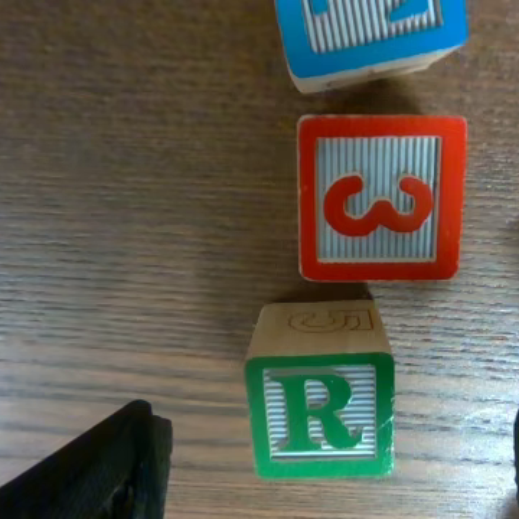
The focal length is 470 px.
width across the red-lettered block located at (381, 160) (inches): 1.2
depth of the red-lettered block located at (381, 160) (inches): 3.3
